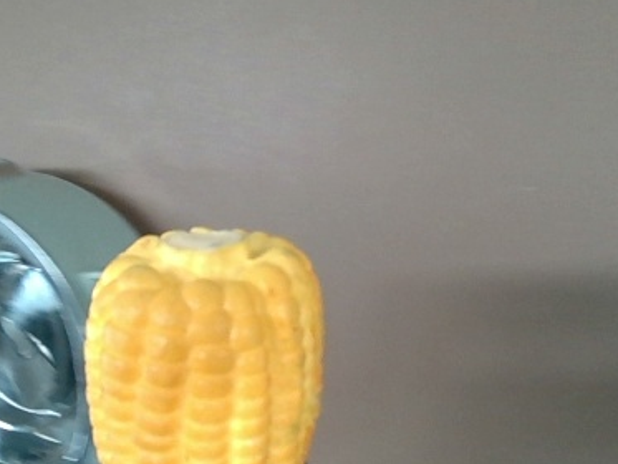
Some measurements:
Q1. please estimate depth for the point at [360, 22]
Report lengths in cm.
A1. around 42.8 cm

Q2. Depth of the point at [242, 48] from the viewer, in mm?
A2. around 442 mm

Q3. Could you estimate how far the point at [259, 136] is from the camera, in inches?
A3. around 17.5 in

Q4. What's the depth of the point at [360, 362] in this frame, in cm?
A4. around 44.8 cm

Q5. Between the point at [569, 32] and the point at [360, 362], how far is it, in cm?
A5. around 24.8 cm

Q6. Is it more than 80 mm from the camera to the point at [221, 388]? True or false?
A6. true

